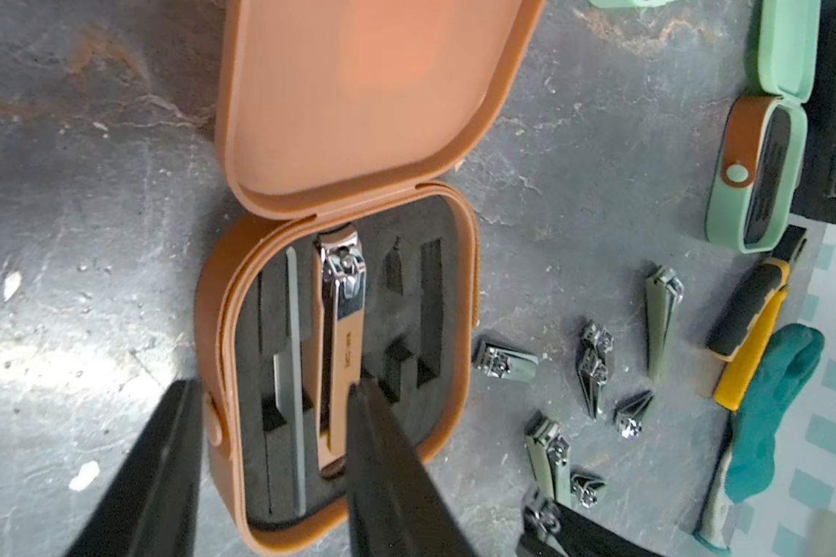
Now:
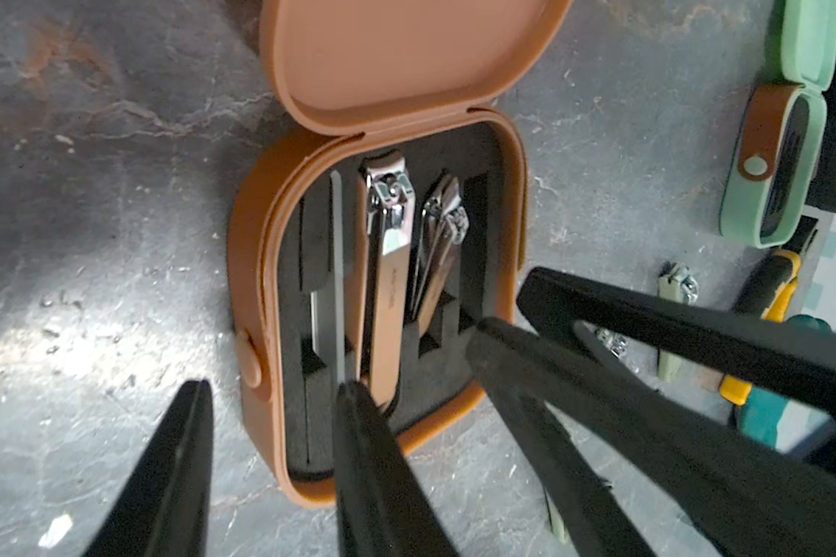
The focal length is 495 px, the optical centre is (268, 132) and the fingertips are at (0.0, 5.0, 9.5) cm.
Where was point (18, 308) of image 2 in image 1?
[58, 271]
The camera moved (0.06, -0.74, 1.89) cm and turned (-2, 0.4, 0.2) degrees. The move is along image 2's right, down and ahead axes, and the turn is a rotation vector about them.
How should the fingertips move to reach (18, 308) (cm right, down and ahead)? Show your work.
Match in image 1: (58, 271)
Lens distortion: small
Corrected for the turn = (58, 271) rotated by (2, -0.4, -0.2) degrees = (56, 254)
Disparity in y = 254 - 308 = -54 px
Pixels from centre = 254 - 132 = 122 px
Depth = (focal length * move down - pixels from centre * move ahead) / disparity = (495 * (-0.74) - 122 * 1.89) / (-54) = (-366.3 - 230.58) / (-54) = -596.88 / (-54) = 11.1 cm
Right of the camera ~ -5.6 cm
Down from the camera ~ 3.7 cm
From the fingertips = (right, down, depth) - fingertips = (-5.6, 3.7, 11.1) - (0.0, 5.0, 9.5) = (-5.6, -1.3, 1.6) cm
Between the fingers? no
